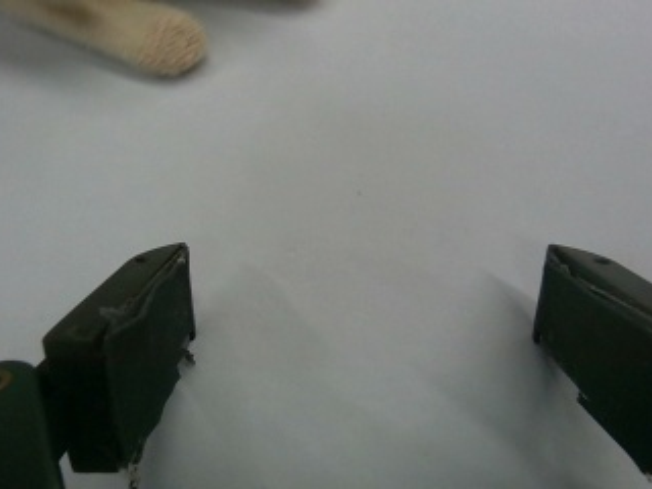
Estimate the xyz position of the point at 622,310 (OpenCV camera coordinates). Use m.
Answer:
(0.047, 0.010, 0.069)

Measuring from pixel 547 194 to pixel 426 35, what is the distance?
0.080 metres

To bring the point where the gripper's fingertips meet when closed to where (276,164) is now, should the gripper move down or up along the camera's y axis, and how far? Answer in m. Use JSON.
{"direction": "up", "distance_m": 0.032}

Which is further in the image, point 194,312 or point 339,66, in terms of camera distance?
point 339,66

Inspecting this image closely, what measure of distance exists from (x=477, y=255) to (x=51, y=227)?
0.124 meters

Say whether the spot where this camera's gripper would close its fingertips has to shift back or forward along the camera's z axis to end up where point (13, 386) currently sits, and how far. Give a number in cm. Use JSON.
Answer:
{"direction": "back", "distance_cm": 5.6}

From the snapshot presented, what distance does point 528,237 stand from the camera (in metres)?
0.133

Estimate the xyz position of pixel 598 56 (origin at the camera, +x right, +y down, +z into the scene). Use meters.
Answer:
(0.107, -0.074, 0.172)

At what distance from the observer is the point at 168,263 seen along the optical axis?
0.083 meters

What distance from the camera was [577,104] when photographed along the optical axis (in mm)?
159

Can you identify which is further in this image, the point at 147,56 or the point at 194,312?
the point at 147,56

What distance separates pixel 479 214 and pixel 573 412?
0.060 m

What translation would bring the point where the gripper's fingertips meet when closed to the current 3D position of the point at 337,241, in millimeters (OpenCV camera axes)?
(-6, -7, 17)

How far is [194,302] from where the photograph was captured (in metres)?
0.109

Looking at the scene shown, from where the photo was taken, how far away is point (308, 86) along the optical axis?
15.7 cm

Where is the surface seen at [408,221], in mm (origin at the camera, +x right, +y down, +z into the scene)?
(25, -7, 133)

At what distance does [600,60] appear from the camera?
17.1 centimetres

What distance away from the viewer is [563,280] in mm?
85

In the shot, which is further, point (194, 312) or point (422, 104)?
point (422, 104)

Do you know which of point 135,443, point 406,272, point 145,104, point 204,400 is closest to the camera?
point 135,443

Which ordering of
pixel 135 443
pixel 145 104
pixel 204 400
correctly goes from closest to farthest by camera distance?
1. pixel 135 443
2. pixel 204 400
3. pixel 145 104

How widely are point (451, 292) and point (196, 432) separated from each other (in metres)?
0.074

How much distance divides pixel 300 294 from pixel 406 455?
4.8 cm

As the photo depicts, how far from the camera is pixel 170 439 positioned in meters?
0.093

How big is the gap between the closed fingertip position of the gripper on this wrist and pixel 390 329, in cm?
1.9

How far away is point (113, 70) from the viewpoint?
157 mm

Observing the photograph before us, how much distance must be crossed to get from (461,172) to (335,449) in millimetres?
91
